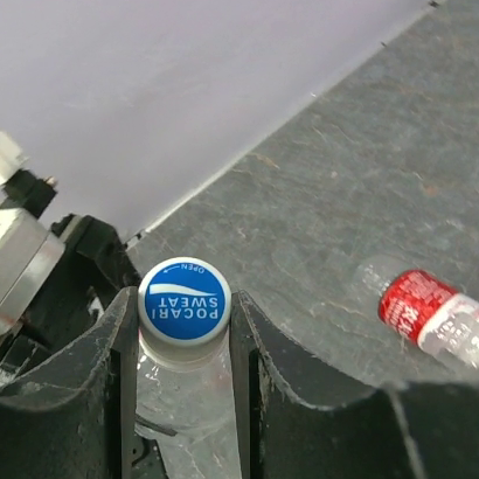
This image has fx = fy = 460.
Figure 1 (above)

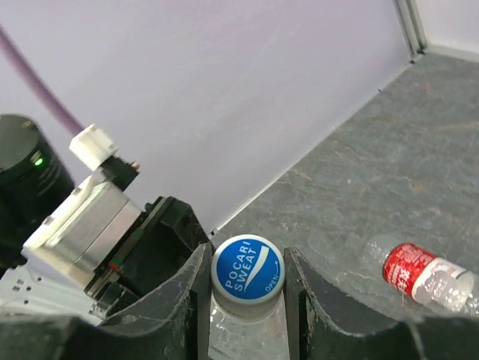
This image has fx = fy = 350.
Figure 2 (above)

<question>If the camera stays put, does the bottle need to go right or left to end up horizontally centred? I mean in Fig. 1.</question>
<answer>left</answer>
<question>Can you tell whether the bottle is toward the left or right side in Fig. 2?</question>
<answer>right</answer>
